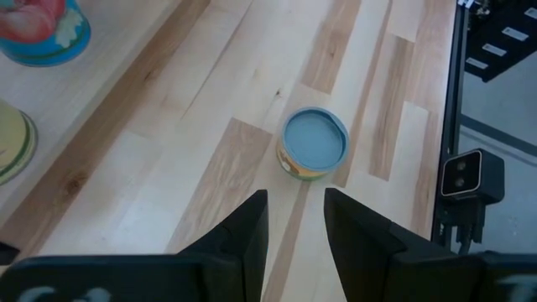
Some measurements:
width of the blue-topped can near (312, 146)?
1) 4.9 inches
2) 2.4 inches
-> 2) 2.4 inches
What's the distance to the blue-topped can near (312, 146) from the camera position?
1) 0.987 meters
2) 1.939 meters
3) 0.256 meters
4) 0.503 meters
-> 3) 0.256 meters
